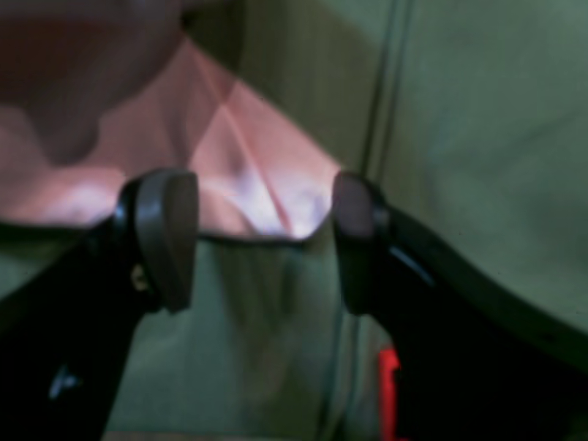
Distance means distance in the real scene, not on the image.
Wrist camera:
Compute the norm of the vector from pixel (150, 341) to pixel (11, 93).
Roughly 110 millimeters.
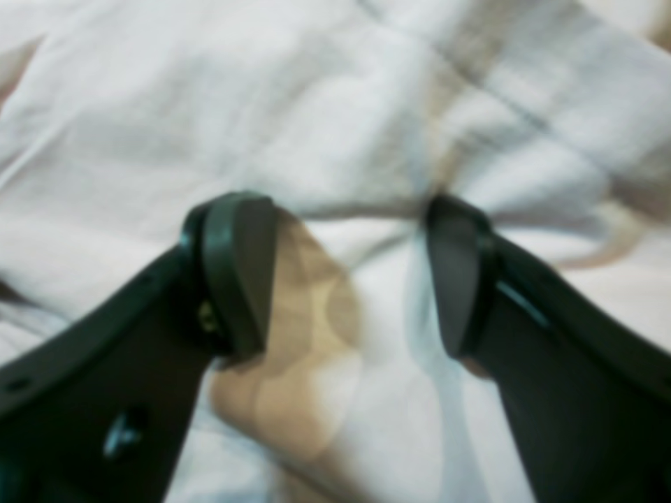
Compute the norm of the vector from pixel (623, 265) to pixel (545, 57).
Roughly 65 millimeters.
